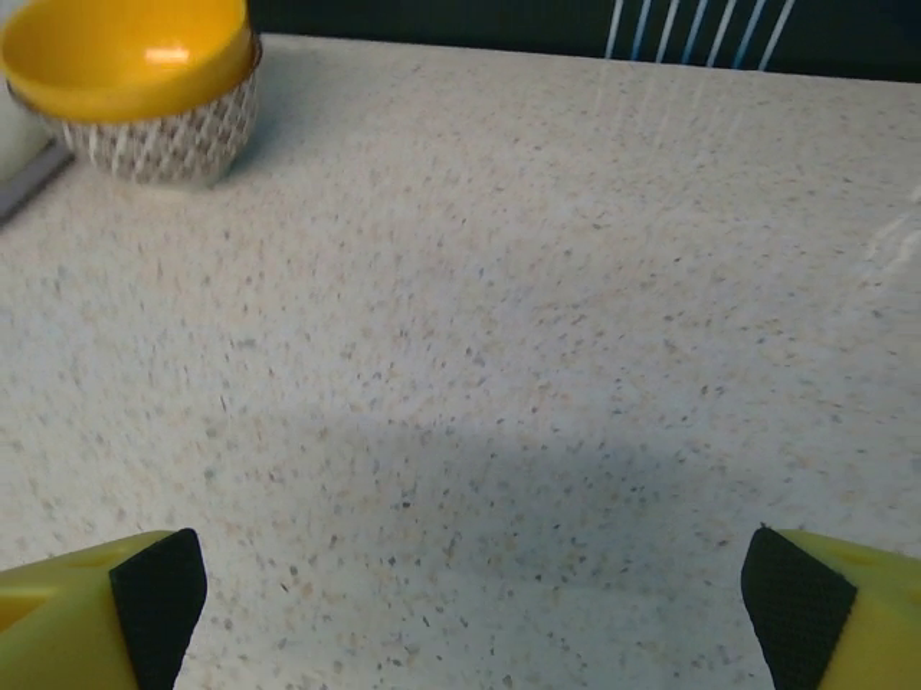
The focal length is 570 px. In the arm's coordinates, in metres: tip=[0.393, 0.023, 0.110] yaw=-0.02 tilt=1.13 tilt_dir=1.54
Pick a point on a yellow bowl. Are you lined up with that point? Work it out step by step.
Yellow bowl: at (137, 86)
Where the gripper would land if it went straight down: (462, 667)
Error right in the image ≈ -0.137 m
Error up in the image ≈ 0.200 m
Image right, in the arm's axes = (cos(yaw), sin(yaw)) = (cos(-0.02), sin(-0.02)) = (1.000, -0.020)
Image up, in the arm's axes = (-sin(yaw), cos(yaw)) = (0.020, 1.000)
Move = error right * image right + error up * image up = -0.137 * (1.000, -0.020) + 0.200 * (0.020, 1.000) = (-0.133, 0.203) m
New position = tip + move = (0.393, 0.023) + (-0.133, 0.203) = (0.260, 0.226) m
Distance to move = sqrt((-0.133)^2 + 0.203^2) = 0.243 m
Lined up (within 0.02 m)? 0.243 >= 0.02, so no
